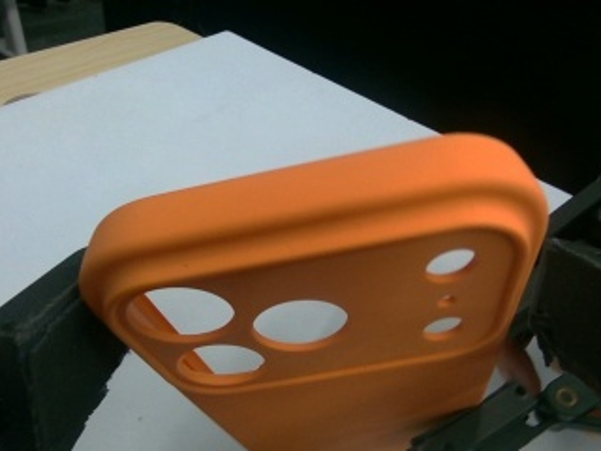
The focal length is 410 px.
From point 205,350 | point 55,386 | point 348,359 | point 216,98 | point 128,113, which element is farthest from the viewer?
point 216,98

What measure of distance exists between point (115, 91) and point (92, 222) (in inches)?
6.25

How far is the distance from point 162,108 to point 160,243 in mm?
323

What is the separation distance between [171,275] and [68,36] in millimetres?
2121

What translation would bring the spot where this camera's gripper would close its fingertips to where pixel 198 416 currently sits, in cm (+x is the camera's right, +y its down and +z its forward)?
(-5.8, 8.2, 7.7)

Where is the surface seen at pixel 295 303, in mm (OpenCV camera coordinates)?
(-3, 47, 248)

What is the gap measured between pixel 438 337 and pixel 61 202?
9.90 inches

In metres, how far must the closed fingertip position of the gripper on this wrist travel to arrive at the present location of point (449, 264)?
0.216

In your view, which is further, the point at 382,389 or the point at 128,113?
the point at 128,113

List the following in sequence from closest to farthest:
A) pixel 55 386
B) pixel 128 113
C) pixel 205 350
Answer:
pixel 55 386 → pixel 205 350 → pixel 128 113

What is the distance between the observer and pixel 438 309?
0.274 feet

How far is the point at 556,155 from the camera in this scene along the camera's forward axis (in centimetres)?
70.8

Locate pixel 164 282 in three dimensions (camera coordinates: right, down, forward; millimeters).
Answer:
(-23, 10, 69)

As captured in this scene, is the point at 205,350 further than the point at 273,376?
Yes

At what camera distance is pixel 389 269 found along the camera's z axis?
7.2 centimetres

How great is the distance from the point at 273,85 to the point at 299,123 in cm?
7.0

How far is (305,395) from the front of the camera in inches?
4.15

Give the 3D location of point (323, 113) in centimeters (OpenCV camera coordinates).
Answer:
(2.4, -11.4, 41.5)

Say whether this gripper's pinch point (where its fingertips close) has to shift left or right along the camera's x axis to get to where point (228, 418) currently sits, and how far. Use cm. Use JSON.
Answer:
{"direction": "left", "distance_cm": 2.9}

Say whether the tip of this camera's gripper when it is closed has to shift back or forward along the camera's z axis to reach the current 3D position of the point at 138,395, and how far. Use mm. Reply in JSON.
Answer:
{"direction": "forward", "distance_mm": 77}

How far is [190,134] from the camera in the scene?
0.340m

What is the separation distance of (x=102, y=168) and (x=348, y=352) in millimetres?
257

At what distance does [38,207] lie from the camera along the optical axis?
0.828 feet

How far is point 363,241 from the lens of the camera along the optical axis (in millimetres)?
66

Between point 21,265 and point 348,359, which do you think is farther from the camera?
point 21,265

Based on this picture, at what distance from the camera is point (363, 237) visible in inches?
2.60

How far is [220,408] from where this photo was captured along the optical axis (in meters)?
0.106
